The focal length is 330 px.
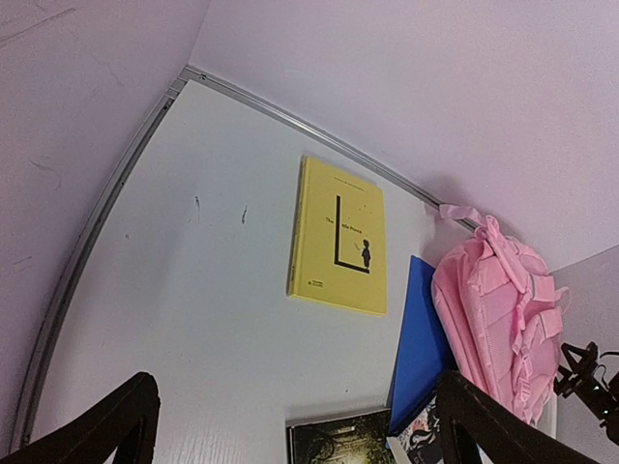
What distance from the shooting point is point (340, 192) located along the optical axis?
49.3 centimetres

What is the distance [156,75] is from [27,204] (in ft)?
0.824

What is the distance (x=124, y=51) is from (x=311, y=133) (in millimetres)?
363

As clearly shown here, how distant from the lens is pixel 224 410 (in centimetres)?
30.4

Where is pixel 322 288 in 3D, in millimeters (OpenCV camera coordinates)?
(27, 79, 412)

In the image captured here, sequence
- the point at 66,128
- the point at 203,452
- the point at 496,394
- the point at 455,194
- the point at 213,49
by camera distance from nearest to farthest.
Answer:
the point at 66,128 < the point at 203,452 < the point at 496,394 < the point at 213,49 < the point at 455,194

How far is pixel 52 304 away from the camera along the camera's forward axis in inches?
10.32

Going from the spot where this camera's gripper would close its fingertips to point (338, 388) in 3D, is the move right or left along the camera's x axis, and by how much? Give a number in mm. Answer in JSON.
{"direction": "right", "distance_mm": 47}

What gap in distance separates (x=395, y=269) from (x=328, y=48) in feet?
1.163

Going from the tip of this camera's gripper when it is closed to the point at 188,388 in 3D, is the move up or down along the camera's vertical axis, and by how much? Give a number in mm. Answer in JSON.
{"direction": "down", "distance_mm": 115}

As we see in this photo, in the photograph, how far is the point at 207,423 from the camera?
0.289 meters

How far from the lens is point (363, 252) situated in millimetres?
467

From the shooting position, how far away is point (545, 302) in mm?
554

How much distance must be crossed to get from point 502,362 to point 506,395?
61mm

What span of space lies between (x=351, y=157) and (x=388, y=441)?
0.459m

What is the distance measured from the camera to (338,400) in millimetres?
369

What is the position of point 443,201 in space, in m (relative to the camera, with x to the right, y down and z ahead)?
(0.312, -0.054, 0.678)

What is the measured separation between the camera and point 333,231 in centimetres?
45.6

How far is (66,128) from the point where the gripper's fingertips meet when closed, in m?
0.225

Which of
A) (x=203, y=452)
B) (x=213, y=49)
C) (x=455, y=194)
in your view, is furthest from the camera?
(x=455, y=194)

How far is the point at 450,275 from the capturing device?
495mm

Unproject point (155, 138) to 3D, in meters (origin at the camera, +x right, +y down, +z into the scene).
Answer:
(-0.192, -0.114, 0.393)

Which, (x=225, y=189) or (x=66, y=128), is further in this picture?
(x=225, y=189)

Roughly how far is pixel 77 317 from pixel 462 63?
1.926 ft

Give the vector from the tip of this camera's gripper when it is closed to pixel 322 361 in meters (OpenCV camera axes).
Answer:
(0.026, 0.115, 0.289)

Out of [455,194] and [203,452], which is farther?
[455,194]

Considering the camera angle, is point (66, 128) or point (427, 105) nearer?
point (66, 128)
